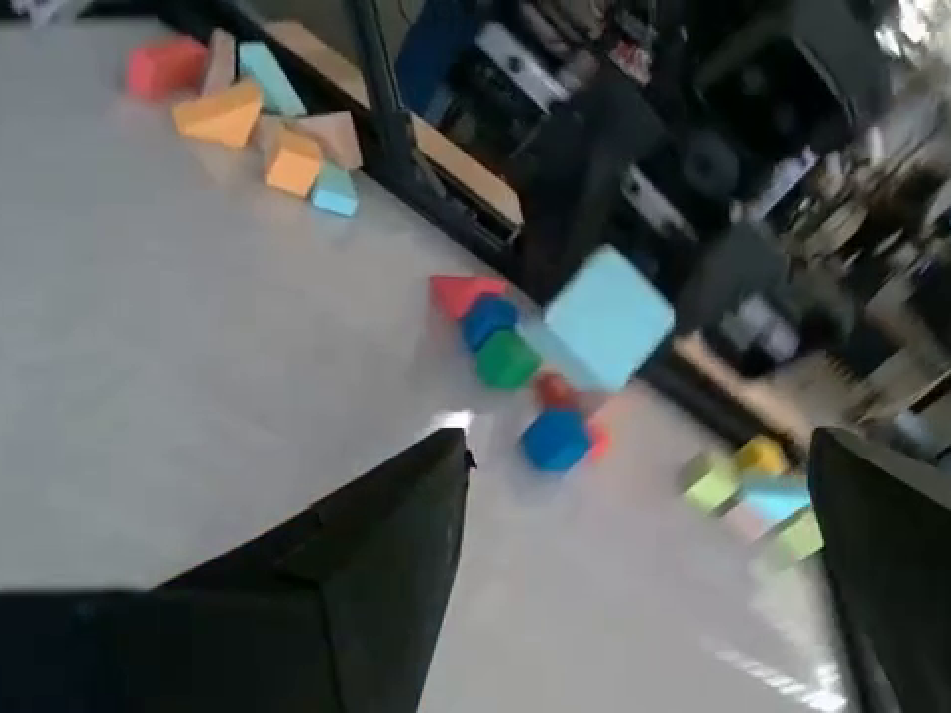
The span of the red block at pixel column 165, row 62 along its longest direction is 55 millimetres.
From where the picture was taken, the red block at pixel column 165, row 62 is about 415 millimetres away.
To fit around the yellow-green block at pixel column 712, row 478, the fingers should spread 46 millimetres.
The camera sees the yellow-green block at pixel column 712, row 478 at a depth of 502 millimetres.
